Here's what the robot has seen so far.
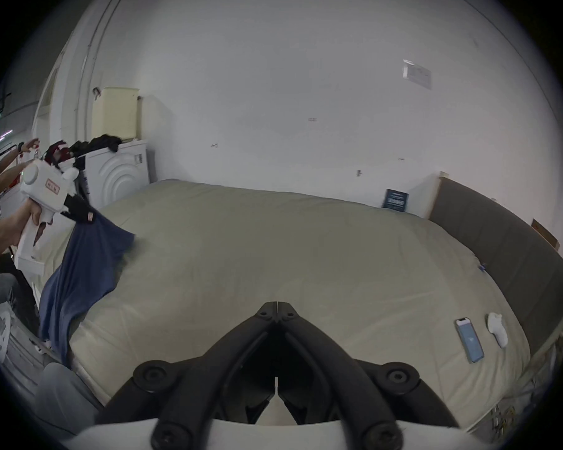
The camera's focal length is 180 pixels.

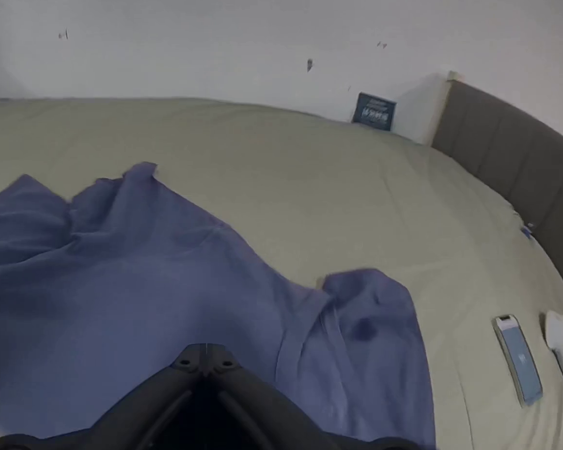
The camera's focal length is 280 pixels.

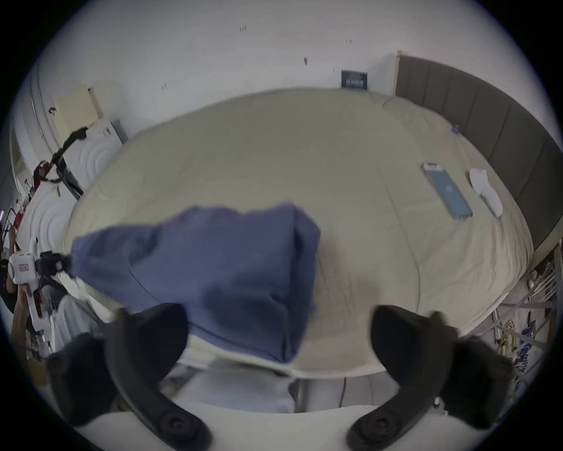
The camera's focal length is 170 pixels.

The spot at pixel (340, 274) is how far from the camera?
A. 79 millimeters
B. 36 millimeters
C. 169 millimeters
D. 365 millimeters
C

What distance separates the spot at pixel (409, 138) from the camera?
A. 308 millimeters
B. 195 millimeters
A

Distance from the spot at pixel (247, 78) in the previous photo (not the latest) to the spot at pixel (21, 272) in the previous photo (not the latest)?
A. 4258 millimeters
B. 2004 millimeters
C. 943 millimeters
C

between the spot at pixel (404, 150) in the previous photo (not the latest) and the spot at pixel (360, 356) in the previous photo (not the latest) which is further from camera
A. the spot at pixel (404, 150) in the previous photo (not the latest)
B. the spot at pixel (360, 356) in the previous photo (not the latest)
A

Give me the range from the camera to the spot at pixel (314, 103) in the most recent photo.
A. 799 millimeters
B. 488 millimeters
B

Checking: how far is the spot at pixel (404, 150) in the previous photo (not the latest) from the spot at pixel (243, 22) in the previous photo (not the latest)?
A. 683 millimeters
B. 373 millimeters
A

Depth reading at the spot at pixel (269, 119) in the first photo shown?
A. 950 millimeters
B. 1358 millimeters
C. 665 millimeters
A

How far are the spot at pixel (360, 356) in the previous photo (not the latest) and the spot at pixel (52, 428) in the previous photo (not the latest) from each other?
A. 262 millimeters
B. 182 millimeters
A

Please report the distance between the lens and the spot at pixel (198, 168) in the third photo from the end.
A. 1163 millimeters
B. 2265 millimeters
A

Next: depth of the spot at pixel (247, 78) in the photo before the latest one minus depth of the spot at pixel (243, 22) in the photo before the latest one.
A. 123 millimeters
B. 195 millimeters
A

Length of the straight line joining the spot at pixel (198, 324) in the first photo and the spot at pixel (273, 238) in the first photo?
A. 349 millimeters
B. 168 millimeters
A

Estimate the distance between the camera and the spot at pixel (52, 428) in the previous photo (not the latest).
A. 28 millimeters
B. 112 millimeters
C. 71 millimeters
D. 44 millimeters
B

